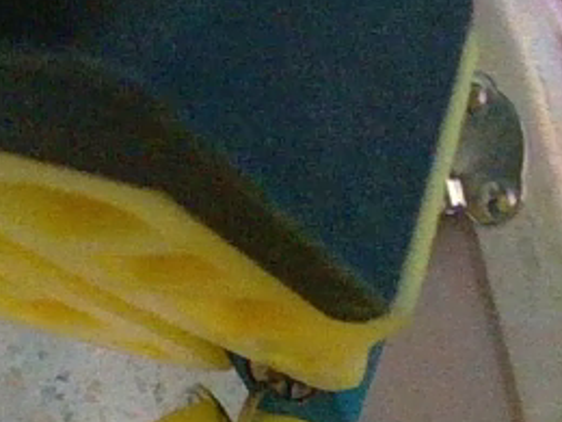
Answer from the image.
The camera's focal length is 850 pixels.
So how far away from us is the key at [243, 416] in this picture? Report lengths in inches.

3.6 in

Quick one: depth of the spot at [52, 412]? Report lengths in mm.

153 mm

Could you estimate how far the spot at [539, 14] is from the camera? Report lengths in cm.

12.6 cm

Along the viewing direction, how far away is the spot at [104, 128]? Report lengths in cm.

3.8 cm

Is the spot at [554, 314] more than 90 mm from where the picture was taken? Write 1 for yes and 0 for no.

1

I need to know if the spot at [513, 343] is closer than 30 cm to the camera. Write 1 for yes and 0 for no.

1

